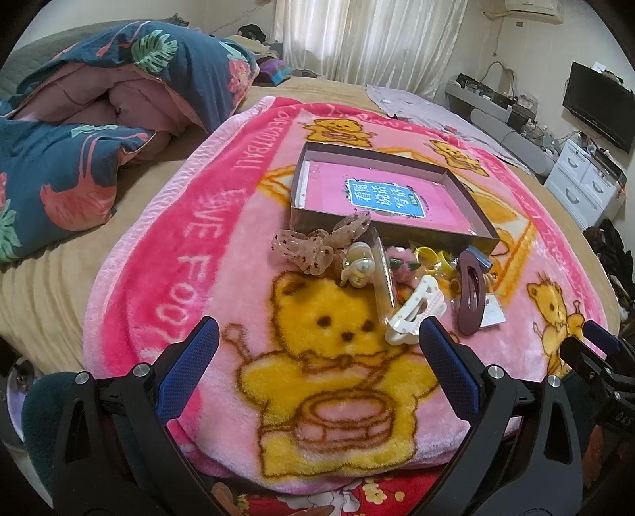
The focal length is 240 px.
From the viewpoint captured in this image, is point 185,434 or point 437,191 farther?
point 437,191

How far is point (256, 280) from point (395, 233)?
0.542ft

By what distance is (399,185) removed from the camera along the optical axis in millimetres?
417

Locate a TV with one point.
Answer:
(599, 105)

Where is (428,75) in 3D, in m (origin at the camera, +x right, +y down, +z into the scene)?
(1.308, -2.085, 2.089)

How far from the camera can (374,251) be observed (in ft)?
0.76

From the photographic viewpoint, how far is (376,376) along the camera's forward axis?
183mm

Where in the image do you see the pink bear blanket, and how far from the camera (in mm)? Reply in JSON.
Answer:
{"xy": [199, 254], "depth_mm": 255}

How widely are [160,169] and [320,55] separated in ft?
8.39

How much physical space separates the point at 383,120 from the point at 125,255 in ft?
2.65

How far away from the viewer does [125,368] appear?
146mm

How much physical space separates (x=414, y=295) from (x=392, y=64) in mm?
2923

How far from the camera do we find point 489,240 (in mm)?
284

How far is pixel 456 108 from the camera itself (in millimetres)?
2229

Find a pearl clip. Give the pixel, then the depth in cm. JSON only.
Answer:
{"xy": [359, 268], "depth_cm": 22.7}

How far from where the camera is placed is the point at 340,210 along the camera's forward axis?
33.5 cm

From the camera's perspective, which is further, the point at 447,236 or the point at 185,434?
the point at 447,236

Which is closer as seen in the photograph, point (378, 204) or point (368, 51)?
point (378, 204)

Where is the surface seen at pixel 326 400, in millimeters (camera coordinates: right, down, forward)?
(8, 118, 171)

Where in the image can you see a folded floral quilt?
(99, 99)

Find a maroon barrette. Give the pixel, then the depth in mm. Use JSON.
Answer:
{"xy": [470, 296], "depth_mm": 222}

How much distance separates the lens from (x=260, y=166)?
0.41 m

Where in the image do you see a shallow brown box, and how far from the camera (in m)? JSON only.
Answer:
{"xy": [474, 206], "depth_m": 0.355}
